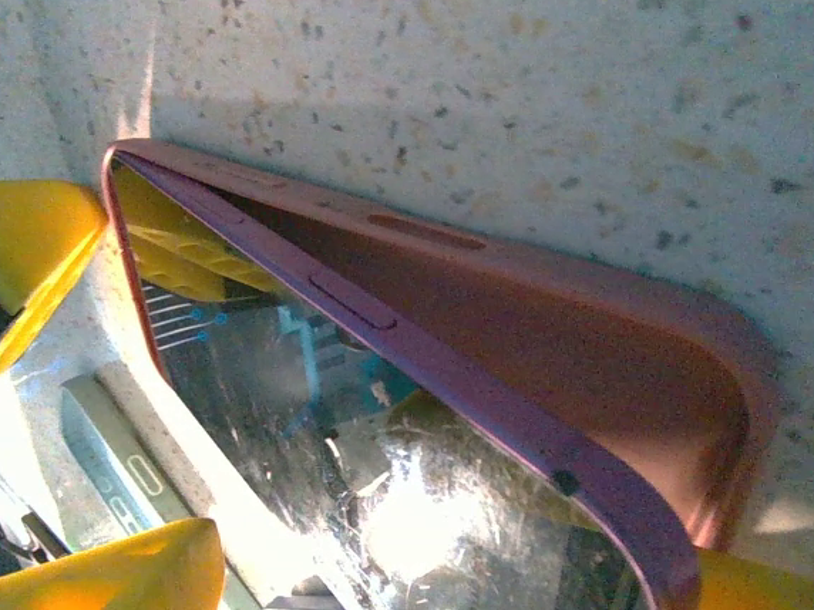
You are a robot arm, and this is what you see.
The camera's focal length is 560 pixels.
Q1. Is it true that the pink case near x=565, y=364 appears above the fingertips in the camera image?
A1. yes

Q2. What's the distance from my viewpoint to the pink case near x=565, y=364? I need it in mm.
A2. 85

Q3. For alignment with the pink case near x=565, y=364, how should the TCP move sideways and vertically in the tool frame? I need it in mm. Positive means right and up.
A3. (+27, +31)

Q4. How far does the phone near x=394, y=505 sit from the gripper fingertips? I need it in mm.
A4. 11

